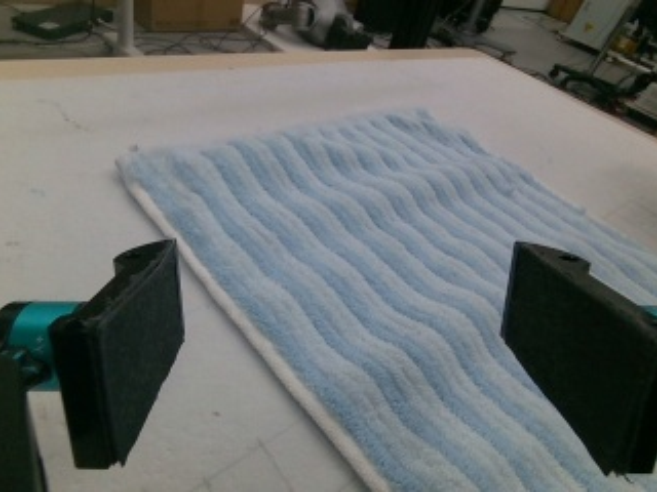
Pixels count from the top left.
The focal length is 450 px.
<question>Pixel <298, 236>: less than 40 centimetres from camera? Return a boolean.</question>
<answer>True</answer>
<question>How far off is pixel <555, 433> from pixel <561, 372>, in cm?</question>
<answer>10.8 centimetres.</answer>
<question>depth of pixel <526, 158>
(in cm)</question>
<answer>37.3 centimetres.</answer>
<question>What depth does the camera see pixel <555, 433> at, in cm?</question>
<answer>17.1 centimetres.</answer>
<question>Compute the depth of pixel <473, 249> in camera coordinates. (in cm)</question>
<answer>25.0 centimetres.</answer>
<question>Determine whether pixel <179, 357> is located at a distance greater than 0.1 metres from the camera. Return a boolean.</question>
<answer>True</answer>
